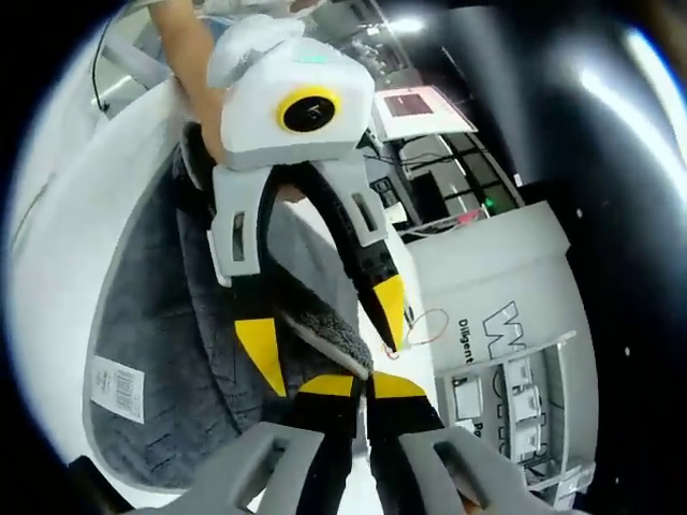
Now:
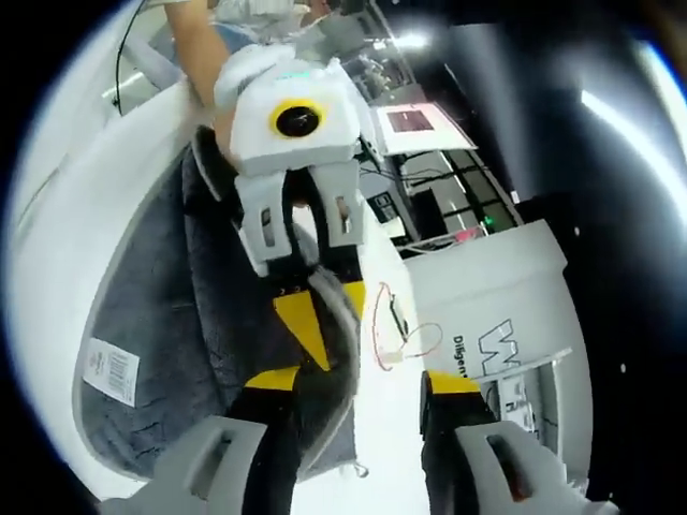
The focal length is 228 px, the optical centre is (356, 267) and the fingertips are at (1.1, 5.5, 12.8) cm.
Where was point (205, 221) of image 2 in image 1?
[200, 223]
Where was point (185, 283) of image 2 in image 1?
[181, 289]
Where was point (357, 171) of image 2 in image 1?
[360, 158]
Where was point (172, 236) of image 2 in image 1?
[166, 241]
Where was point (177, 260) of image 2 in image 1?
[172, 265]
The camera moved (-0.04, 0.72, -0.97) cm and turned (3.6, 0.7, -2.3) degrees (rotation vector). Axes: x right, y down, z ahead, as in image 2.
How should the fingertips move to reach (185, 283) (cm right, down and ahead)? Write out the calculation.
Same point in image 1: (181, 289)
Lens distortion: large, but it has little effect on this depth
Without the rotation = (181, 289) rotated by (-3.6, -0.7, 2.3) degrees = (174, 297)
Shift in y = 297 - 283 = 14 px
Pixels from centre = 297 - 267 = 30 px
Depth = (focal length * move down - pixels from centre * move ahead) / shift = (228 * 0.72 - 30 * (-0.97)) / 14 = (164.16 - (-29.1)) / 14 = 193.26 / 14 = 13.8 cm
Right of the camera ≈ -13.2 cm
Down from the camera ≈ 1.2 cm
Offset = (right, down, depth) - fingertips = (-13.2, 1.2, 13.8) - (1.1, 5.5, 12.8) = (-14.3, -4.3, 1.0) cm
Between the fingers? no
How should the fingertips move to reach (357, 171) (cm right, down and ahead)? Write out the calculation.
Same point in image 1: (360, 158)
Lens distortion: small
Without the rotation = (360, 158) rotated by (-3.6, -0.7, 2.3) degrees = (361, 175)
Shift in x = 361 - 357 = 4 px, too small to triangulate
Depth ≈ 14.1 cm
Right of the camera ≈ 0.1 cm
Down from the camera ≈ -6.4 cm
Offset = (right, down, depth) - fingertips = (0.1, -6.4, 14.1) - (1.1, 5.5, 12.8) = (-1.0, -11.9, 1.3) cm
Between the fingers? no
